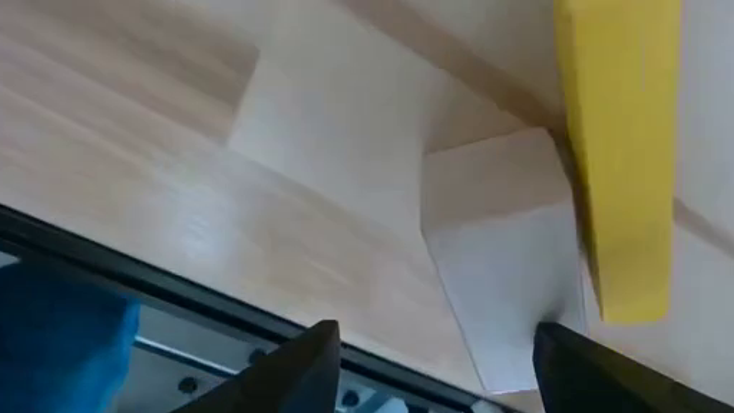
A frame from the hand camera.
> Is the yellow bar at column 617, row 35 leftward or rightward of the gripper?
Right, I think.
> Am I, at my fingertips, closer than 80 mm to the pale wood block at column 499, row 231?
Yep.
